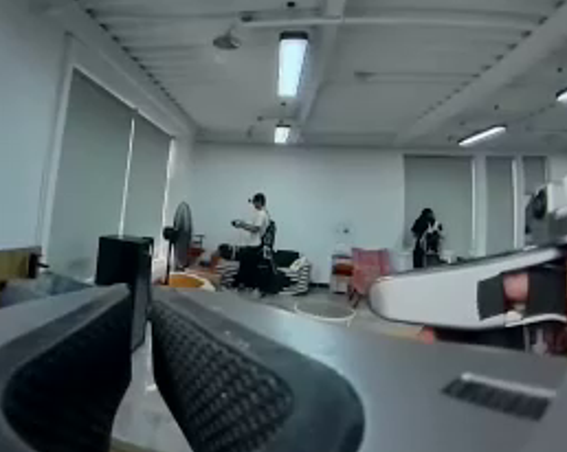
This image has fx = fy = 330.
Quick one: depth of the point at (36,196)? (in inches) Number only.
73.7
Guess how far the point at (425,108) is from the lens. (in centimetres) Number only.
466.5
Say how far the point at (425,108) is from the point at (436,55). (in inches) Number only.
64.6
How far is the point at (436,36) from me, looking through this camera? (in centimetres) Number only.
272.7
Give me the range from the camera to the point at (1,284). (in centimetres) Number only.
159.4
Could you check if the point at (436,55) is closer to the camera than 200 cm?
no
